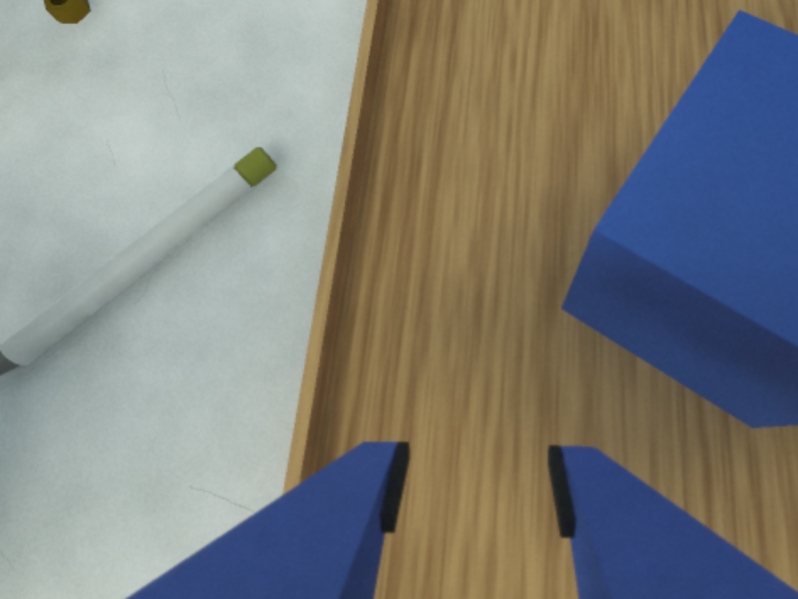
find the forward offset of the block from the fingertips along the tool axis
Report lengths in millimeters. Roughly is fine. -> It's 9 millimeters.
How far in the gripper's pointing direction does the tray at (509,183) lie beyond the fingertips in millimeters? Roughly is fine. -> It's 84 millimeters.
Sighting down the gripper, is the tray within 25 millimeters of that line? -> no
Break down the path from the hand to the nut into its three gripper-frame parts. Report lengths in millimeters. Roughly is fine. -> 159 millimeters left, 97 millimeters up and 133 millimeters forward, relative to the hand.
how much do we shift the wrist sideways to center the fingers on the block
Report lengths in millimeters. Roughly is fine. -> From here, 54 millimeters right.
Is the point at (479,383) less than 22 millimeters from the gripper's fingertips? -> no
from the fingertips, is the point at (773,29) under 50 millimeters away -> no
